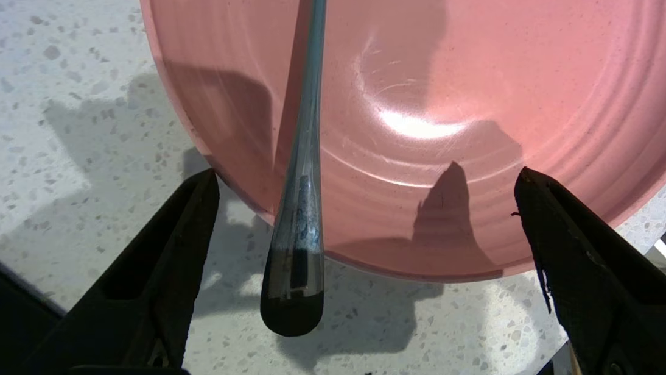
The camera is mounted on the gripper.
Q1. Find out if the surface at <567, 47> is farther than 0.32 m from the camera
A1. No

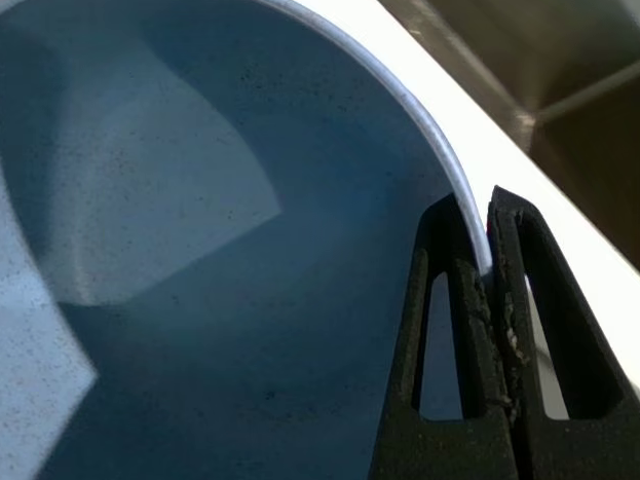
Q2. Find out if the surface at <64, 237> is farther than 0.07 m from the camera
A2. Yes

